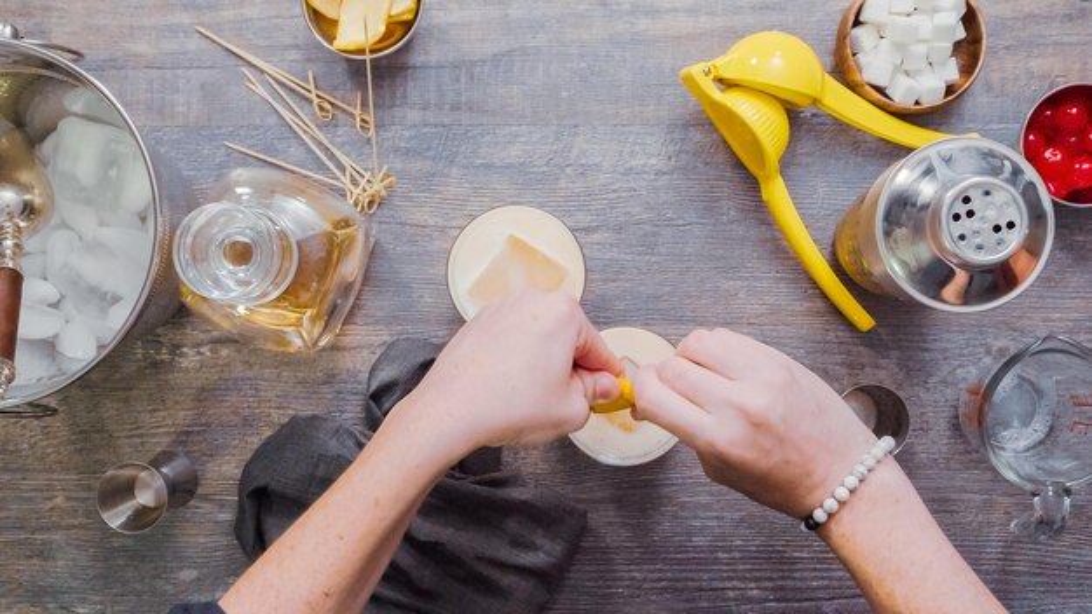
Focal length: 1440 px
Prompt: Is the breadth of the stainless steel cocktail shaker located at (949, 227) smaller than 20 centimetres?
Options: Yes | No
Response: Yes

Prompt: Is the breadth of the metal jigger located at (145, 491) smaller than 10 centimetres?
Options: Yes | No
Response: Yes

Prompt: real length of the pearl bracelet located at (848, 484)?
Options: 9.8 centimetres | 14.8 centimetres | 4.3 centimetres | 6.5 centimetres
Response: 6.5 centimetres

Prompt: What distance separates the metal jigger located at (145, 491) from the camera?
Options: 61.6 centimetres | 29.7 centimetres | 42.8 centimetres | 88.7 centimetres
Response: 88.7 centimetres

